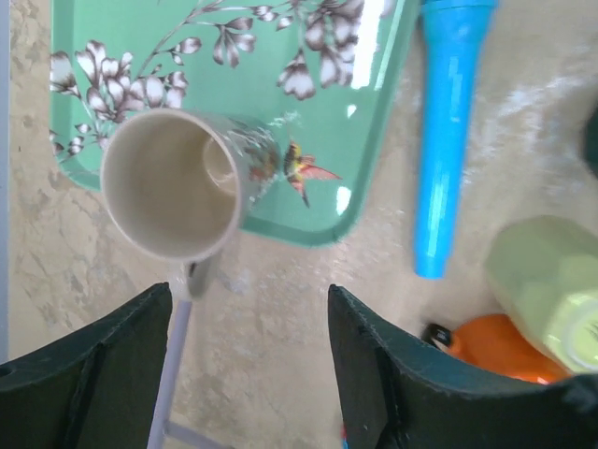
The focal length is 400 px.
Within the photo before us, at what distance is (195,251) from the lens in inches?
9.62

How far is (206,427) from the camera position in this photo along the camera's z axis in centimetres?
46.5

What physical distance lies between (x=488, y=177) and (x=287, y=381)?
0.278 m

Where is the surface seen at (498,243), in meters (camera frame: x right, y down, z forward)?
(0.161, 0.016, 0.337)

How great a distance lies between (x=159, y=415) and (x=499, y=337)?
28.2cm

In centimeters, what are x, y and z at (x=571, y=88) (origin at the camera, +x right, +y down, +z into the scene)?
(19.9, -10.0, 30.8)

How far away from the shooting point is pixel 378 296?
380mm

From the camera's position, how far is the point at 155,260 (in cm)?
41.3

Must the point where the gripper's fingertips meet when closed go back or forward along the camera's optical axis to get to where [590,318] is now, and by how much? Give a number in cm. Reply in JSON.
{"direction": "forward", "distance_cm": 9.6}

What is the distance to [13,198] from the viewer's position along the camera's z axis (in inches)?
16.75

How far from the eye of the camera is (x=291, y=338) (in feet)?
1.343

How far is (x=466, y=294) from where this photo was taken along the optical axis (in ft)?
1.197

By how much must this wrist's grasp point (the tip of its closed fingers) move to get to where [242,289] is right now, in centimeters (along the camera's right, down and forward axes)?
(-4.0, 4.0, 25.7)

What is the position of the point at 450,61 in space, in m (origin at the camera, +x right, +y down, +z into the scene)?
(0.103, -0.112, 0.283)

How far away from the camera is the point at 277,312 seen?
40.5 centimetres

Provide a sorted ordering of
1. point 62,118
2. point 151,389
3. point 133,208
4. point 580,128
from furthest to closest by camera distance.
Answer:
point 62,118 > point 580,128 > point 133,208 > point 151,389

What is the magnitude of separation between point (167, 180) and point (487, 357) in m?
0.275

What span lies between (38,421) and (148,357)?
0.057m

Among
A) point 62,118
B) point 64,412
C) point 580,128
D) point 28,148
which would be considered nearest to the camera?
point 64,412

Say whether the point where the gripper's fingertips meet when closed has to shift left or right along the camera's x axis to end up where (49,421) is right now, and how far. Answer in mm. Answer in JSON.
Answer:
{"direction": "left", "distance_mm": 22}

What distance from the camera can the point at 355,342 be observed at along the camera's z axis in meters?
0.104

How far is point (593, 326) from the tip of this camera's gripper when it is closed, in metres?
0.216

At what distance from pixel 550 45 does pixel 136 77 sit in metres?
0.335

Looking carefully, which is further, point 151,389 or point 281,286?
point 281,286

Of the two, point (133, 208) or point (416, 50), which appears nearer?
point (133, 208)

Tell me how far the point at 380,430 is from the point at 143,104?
0.359 metres

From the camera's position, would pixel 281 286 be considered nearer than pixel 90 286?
Yes
